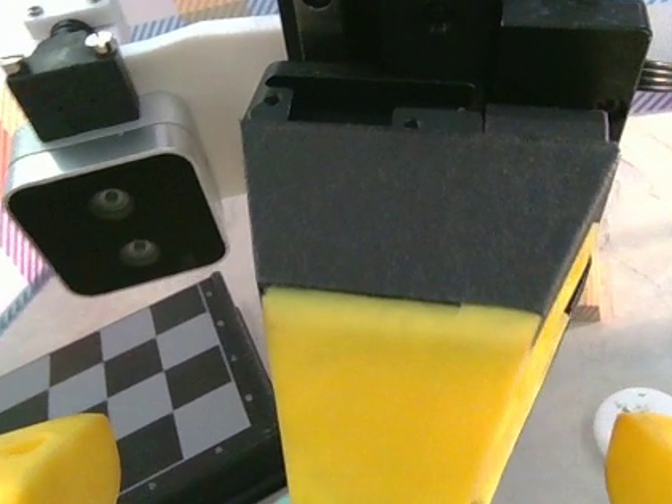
camera-to-spot at (538, 410) distance (cm):
36.6
camera-to-spot at (516, 300) distance (cm):
7.4
farthest of the spot at (10, 259) and the spot at (599, 88):
spot at (10, 259)
measured distance the spot at (668, 316) to the spot at (516, 300) (cm):
37.0
distance camera to the spot at (668, 316) (cm):
39.0
the spot at (481, 225) observed depth (cm):
8.1
the spot at (264, 118) distance from lens (cm):
10.9
